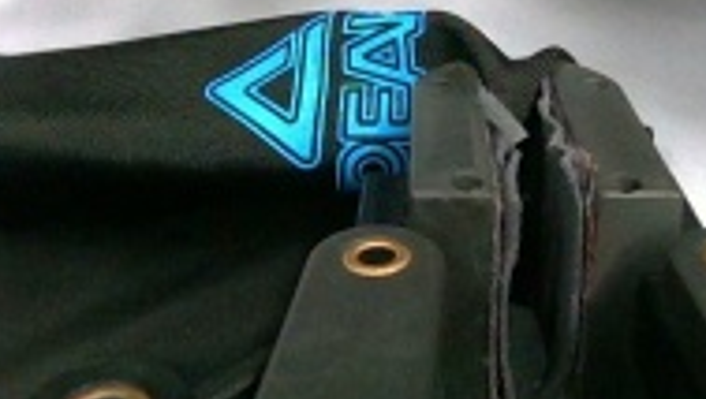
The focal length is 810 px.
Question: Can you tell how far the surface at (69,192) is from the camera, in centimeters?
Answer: 16.7

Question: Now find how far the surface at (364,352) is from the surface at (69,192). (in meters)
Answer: 0.120

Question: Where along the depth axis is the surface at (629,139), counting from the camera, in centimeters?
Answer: 8.6

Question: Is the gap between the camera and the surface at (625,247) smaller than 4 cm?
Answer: no

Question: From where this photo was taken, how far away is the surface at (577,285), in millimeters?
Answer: 80

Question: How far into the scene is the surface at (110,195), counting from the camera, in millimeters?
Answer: 166

